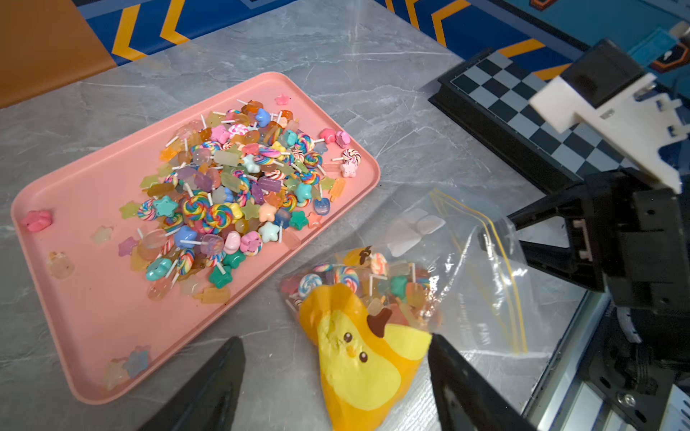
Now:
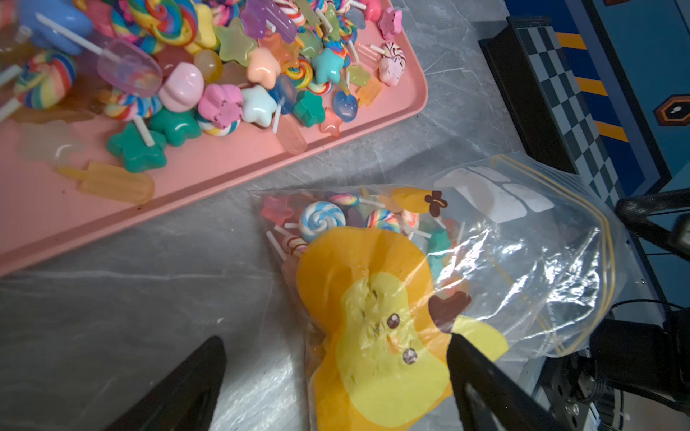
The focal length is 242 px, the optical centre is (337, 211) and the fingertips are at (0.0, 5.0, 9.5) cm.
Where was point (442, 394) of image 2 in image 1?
[401, 382]
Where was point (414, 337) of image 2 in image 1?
[363, 344]
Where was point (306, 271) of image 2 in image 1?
[301, 317]
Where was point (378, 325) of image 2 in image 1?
[337, 341]
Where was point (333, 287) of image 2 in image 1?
[315, 324]
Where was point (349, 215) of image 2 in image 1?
[327, 276]
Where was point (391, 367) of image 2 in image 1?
[353, 366]
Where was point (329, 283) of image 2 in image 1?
[312, 322]
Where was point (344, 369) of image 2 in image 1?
[325, 371]
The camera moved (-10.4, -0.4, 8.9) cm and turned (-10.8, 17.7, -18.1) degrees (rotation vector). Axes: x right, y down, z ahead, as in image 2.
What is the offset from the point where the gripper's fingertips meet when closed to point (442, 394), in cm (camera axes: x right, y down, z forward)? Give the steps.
Match in image 1: (401, 382)
Lens distortion: small
With the camera's turn undone = (401, 382) rotated by (10.8, -17.7, 18.1) degrees = (280, 320)
Disparity in x = 280 - 442 = -162 px
Pixels from centre = 280 - 337 = -57 px
Depth = (focal length * move right - pixels from centre * move ahead) / disparity = (242 * (-10.4) - (-57) * 8.9) / (-162) = (-2516.8 - (-507.3)) / (-162) = -2009.5 / (-162) = 12.4 cm
Right of the camera: about 5.4 cm
Down from the camera: about 8.8 cm
From the fingertips = (right, down, depth) - fingertips = (5.4, 8.8, 12.4) - (0.0, 5.0, 9.5) = (5.4, 3.8, 2.9) cm
Is that point where the fingertips would close? no
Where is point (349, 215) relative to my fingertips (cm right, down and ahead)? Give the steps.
Match in image 1: (327, 276)
Lens distortion: small
With the camera's turn undone = (327, 276) rotated by (10.8, -17.7, 18.1) degrees = (237, 214)
Disparity in x = 237 - 349 = -112 px
Pixels from centre = 237 - 337 = -100 px
Depth = (focal length * move right - pixels from centre * move ahead) / disparity = (242 * (-10.4) - (-100) * 8.9) / (-112) = (-2516.8 - (-890)) / (-112) = -1626.8 / (-112) = 14.5 cm
Right of the camera = (x - centre x) * depth / focal length = (349 - 337) * 14.5 / 242 = 0.7 cm
Down from the camera = (y - centre y) * depth / focal length = (215 - 211) * 14.5 / 242 = 0.2 cm
From the fingertips = (right, down, depth) - fingertips = (0.7, 0.2, 14.5) - (0.0, 5.0, 9.5) = (0.7, -4.8, 5.0) cm
Is that point where the fingertips would close? no
